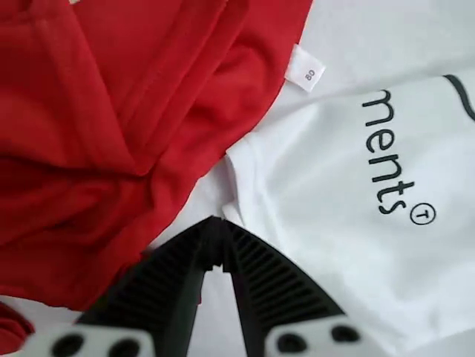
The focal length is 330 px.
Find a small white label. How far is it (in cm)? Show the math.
Pixel: (306, 70)
Edges: (290, 61), (319, 78)
Span in pixels = √((319 − 290)² + (78 − 61)²) = 34 px
Physical span ≈ 1.6 cm
Distance from the camera = focal length × physical span / span in pixels = 330 × 1.6 / 34 = 15.5 cm
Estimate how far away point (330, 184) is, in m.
0.176
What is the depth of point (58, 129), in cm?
14.6
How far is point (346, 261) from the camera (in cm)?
19.2
